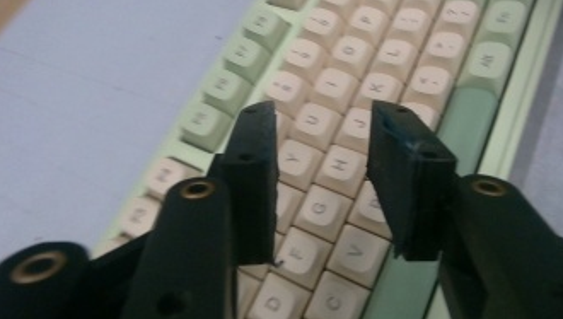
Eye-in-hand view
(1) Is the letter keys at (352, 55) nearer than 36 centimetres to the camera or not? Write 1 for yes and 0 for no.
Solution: 1
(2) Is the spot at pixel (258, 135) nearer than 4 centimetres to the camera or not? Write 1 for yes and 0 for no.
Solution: 0
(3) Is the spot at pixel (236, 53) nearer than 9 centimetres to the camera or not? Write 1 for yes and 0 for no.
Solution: 0
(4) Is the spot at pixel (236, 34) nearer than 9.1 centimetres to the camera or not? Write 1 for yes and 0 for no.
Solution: 0
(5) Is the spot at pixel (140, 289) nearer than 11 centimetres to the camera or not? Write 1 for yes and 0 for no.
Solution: 1
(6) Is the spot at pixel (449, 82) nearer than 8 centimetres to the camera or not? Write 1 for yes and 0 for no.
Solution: 0
